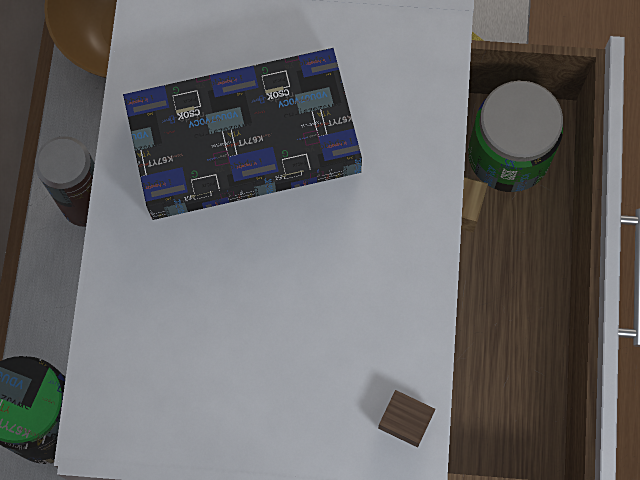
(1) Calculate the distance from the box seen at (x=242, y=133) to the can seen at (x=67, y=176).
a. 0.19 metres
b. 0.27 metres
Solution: b
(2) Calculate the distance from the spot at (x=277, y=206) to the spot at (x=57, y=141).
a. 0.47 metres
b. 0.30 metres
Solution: b
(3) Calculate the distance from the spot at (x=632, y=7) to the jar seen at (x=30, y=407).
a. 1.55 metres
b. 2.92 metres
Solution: a
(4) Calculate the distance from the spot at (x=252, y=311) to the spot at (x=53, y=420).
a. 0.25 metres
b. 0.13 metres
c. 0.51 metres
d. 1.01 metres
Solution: a
